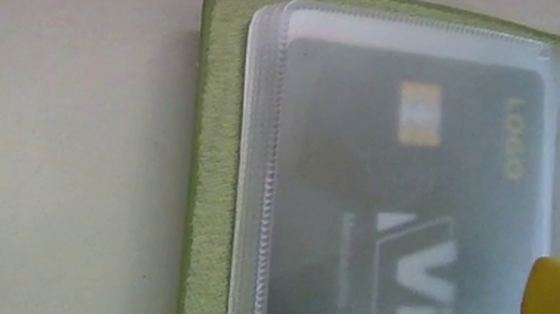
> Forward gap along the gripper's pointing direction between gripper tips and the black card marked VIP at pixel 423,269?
Approximately 0.6 cm
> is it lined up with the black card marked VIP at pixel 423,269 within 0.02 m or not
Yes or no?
No
